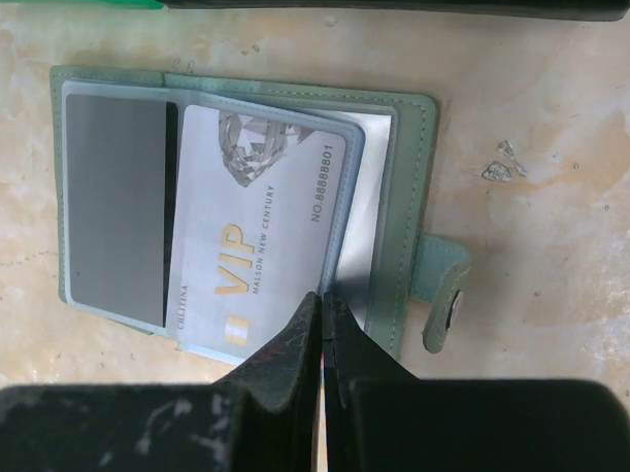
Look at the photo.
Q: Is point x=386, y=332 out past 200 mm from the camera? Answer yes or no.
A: no
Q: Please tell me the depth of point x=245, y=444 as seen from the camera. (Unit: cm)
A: 3.7 cm
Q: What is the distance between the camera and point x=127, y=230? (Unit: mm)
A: 180 mm
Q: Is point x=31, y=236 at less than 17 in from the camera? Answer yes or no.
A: yes
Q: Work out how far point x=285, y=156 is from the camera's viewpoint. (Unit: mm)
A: 143 mm
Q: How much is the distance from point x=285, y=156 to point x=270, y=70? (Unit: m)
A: 0.032 m
